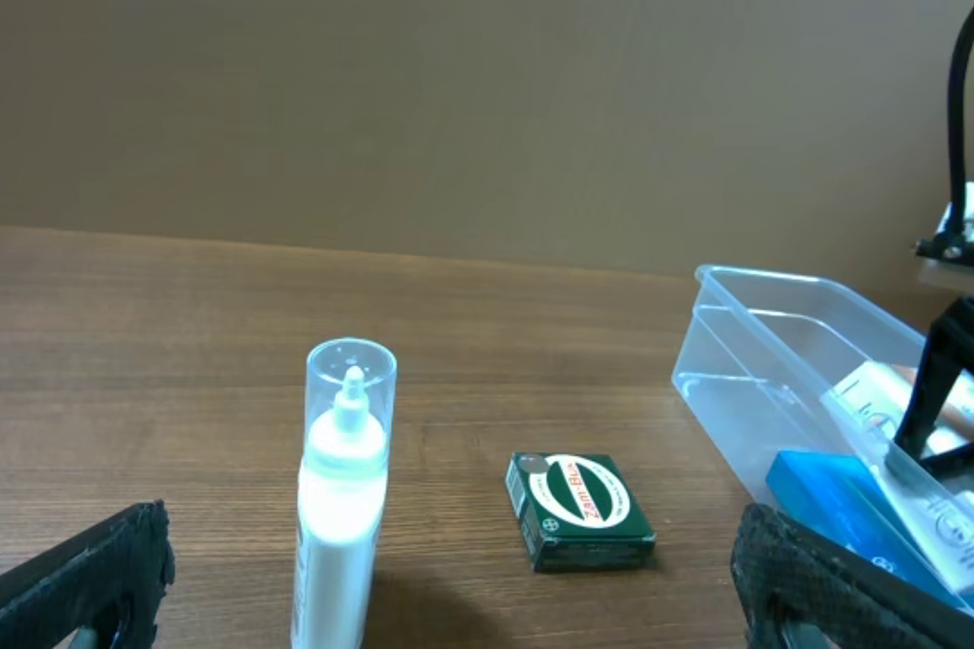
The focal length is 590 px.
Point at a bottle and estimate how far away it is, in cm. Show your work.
Pixel: (359, 453)
Endpoints: (299, 491), (385, 498)
Span in the image = √((385 - 299)² + (498 - 491)²) = 86 px
Actual span ≈ 2.8 cm
Distance from the camera = focal length · actual span / span in the image = 590 · 2.8 / 86 = 19.2 cm
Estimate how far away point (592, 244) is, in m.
0.662
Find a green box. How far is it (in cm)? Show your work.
Pixel: (588, 532)
Endpoints: (514, 511), (641, 511)
Span in the image = 641 - 514 = 127 px
Actual span ≈ 6.8 cm
Distance from the camera = focal length · actual span / span in the image = 590 · 6.8 / 127 = 31.6 cm
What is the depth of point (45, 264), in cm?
49.2
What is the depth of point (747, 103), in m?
0.605
